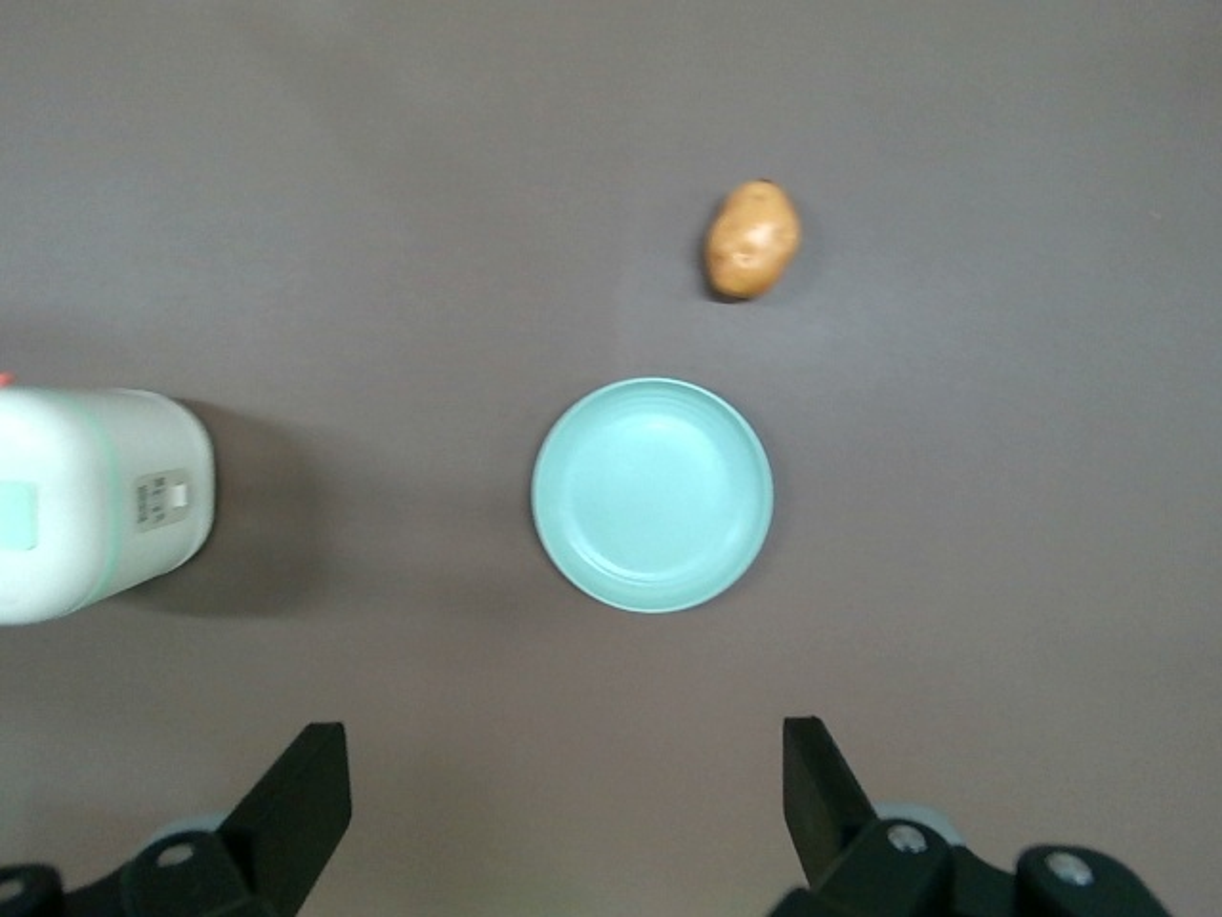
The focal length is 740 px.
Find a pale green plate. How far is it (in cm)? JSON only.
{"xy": [652, 495], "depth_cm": 62.8}
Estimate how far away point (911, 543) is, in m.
0.632
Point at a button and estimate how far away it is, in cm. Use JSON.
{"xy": [20, 497], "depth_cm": 47.2}
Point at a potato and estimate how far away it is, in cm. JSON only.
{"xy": [753, 239], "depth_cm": 56.3}
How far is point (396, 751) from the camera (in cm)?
66.9
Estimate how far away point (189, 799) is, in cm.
68.1
